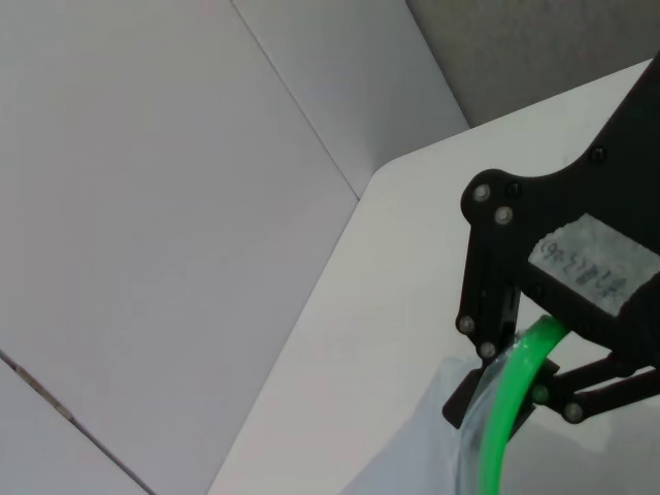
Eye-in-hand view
From the viewpoint of this photo, the surface at [500, 246] is 17.5cm away.
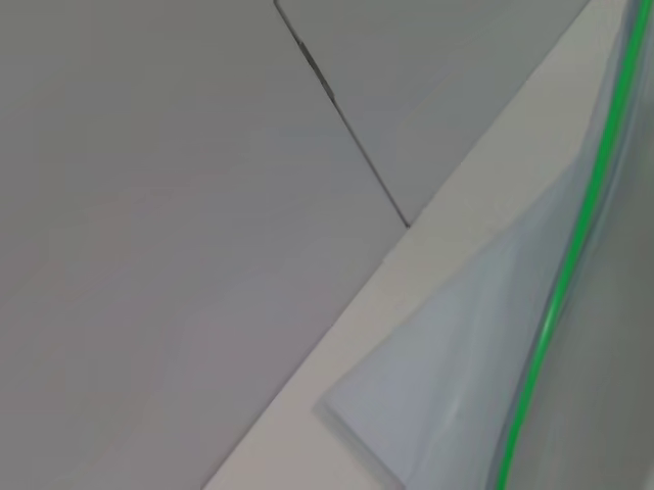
From the viewpoint of this photo, the surface at [341, 375] is 43.0cm away.
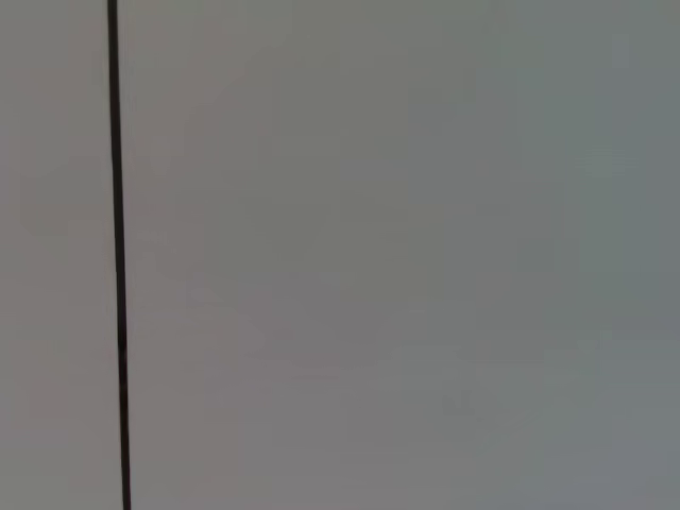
From the viewpoint of this photo, the surface at [98, 470] is 30.8cm away.
